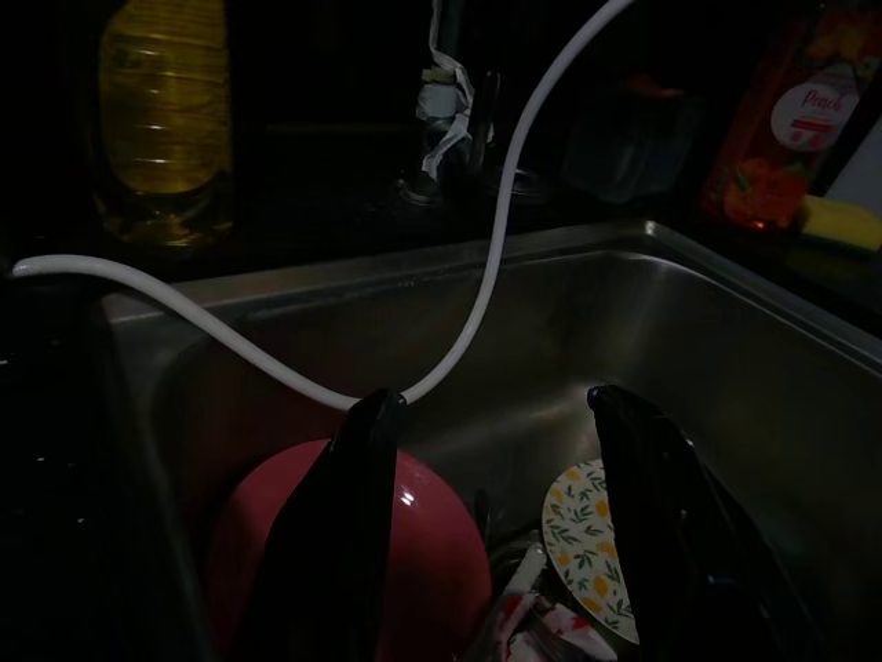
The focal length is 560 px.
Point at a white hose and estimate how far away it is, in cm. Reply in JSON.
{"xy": [42, 265], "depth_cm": 29.9}
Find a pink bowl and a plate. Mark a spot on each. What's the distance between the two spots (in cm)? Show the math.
Pink bowl: pixel (436, 606), depth ≈ 40.9 cm
Plate: pixel (576, 524), depth ≈ 50.0 cm
Gap in the image plane ≈ 12.8 cm
Depth gap = 50.0 − 40.9 = 9.1 cm
Straight-line distance = √(gap in the image plane² + depth gap²) = √(12.8² + 9.1²) = 15.7 cm
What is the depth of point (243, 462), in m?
0.399
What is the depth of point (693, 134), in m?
0.580
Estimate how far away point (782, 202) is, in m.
0.551
